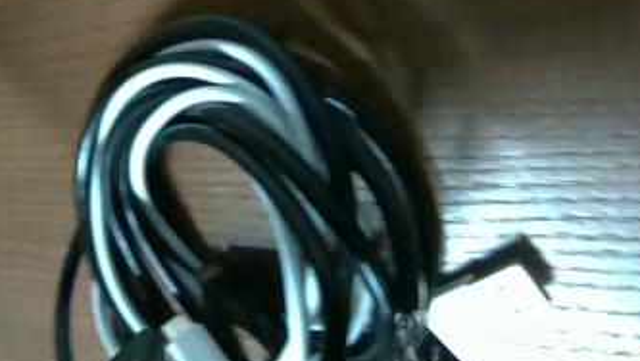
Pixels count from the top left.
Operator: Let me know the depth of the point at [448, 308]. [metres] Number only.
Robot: 0.149
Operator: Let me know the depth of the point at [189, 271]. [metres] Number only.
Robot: 0.164
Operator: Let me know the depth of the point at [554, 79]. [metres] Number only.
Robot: 0.125
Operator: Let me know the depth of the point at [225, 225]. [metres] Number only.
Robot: 0.165
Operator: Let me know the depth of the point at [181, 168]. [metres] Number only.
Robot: 0.163
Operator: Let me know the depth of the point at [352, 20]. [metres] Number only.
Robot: 0.135
